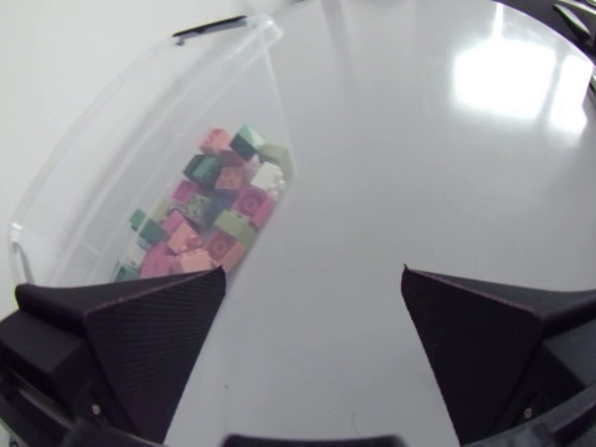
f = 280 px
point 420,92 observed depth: 34.2 cm
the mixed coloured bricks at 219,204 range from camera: 22.1 cm
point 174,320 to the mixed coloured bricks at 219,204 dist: 15.7 cm
